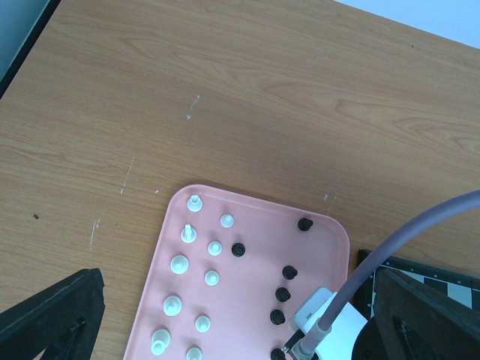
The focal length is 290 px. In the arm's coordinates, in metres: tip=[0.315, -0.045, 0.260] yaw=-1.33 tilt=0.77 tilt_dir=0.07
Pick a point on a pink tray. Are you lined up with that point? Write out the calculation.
Pink tray: pixel (242, 333)
Where the gripper would land, going straight down: (203, 281)
Offset right in the picture ≈ 0.044 m
Offset up in the picture ≈ -0.053 m
Picture right, in the arm's axes = (cos(yaw), sin(yaw)) = (cos(-1.33), sin(-1.33)) = (0.238, -0.971)
Picture up, in the arm's axes = (-sin(yaw), cos(yaw)) = (0.971, 0.238)
Move = offset right · picture right + offset up · picture up = 0.044 · (0.238, -0.971) + (-0.053) · (0.971, 0.238) = (-0.041, -0.055) m
Goal = tip + move = (0.315, -0.045) + (-0.041, -0.055) = (0.274, -0.100) m
Length of the move = √((-0.041)² + (-0.055)²) = 0.069 m
Lined up (within 0.02 m)? 0.069 ≥ 0.02, so no
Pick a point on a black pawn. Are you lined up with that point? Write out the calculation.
Black pawn: pixel (304, 224)
Where the gripper would land, going straight down: (203, 281)
Offset right in the picture ≈ 0.118 m
Offset up in the picture ≈ 0.066 m
Picture right, in the arm's axes = (cos(yaw), sin(yaw)) = (cos(-1.33), sin(-1.33)) = (0.238, -0.971)
Picture up, in the arm's axes = (-sin(yaw), cos(yaw)) = (0.971, 0.238)
Move = offset right · picture right + offset up · picture up = 0.118 · (0.238, -0.971) + 0.066 · (0.971, 0.238) = (0.092, -0.099) m
Goal = tip + move = (0.315, -0.045) + (0.092, -0.099) = (0.407, -0.144) m
Length of the move = √(0.092² + (-0.099)²) = 0.135 m
Lined up (within 0.02 m)? 0.135 ≥ 0.02, so no
